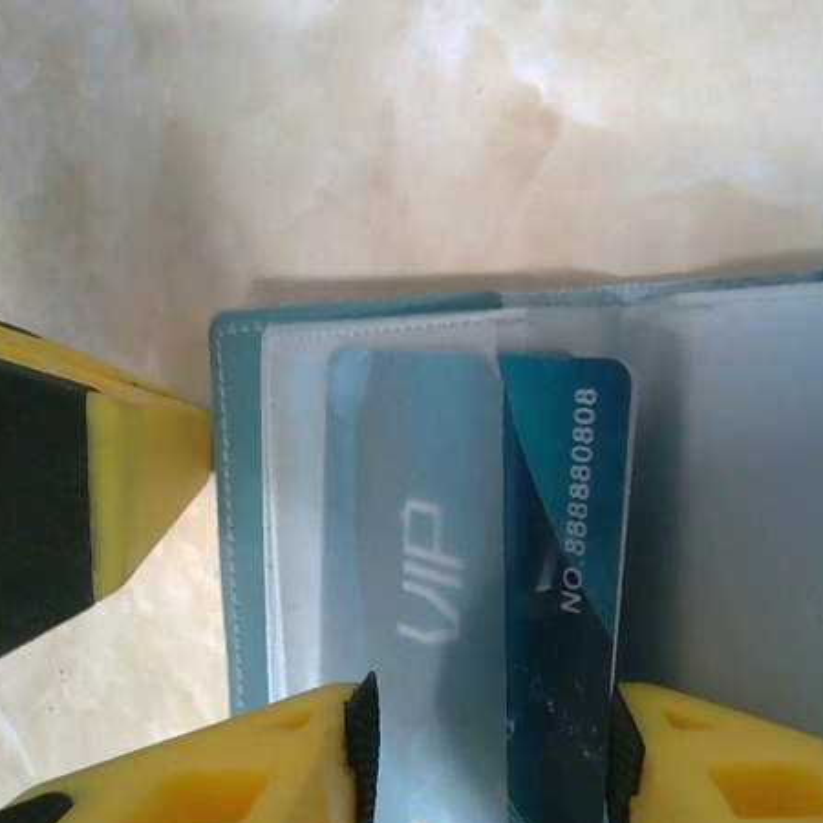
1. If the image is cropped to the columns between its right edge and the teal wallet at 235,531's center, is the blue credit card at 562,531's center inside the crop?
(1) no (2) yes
(2) yes
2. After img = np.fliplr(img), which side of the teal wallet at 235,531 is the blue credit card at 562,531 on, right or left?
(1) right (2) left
(2) left
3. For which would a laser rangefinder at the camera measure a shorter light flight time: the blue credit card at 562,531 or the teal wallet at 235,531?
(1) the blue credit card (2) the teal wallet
(1) the blue credit card
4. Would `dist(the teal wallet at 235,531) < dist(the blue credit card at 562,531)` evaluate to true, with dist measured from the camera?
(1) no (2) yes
(1) no
